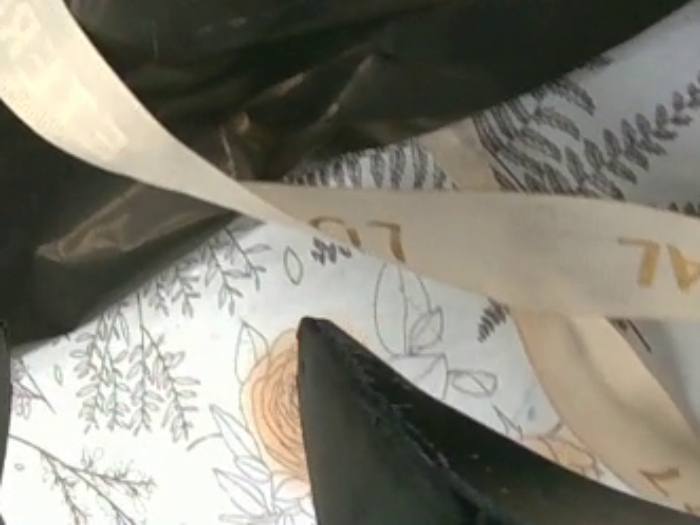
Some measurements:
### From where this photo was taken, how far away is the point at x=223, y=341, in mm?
247 millimetres

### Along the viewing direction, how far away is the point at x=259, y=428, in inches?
9.6 inches

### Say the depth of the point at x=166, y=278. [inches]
10.0 inches

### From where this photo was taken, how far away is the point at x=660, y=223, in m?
0.204 metres

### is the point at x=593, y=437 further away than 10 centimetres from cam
yes

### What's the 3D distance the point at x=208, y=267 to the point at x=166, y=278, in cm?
1.4 centimetres

